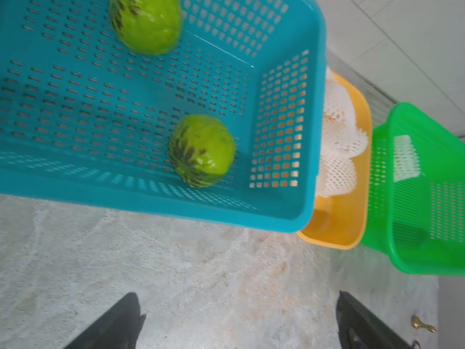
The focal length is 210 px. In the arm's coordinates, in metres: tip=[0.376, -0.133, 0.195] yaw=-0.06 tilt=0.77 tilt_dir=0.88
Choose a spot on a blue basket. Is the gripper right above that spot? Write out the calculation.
Blue basket: pixel (313, 111)
Going straight down, the gripper lands at: (165, 244)
Offset right in the image ≈ 0.135 m
Offset up in the image ≈ 0.139 m
Image right, in the arm's axes = (cos(yaw), sin(yaw)) = (cos(-0.06), sin(-0.06)) = (0.998, -0.060)
Image up, in the arm's axes = (-sin(yaw), cos(yaw)) = (0.060, 0.998)
Move = offset right × image right + offset up × image up = 0.135 × (0.998, -0.060) + 0.139 × (0.060, 0.998) = (0.143, 0.131) m
New position = tip + move = (0.376, -0.133) + (0.143, 0.131) = (0.519, -0.002) m
Distance to move = √(0.143² + 0.131²) = 0.194 m
Lined up (within 0.02 m)? 0.194 ≥ 0.02, so no
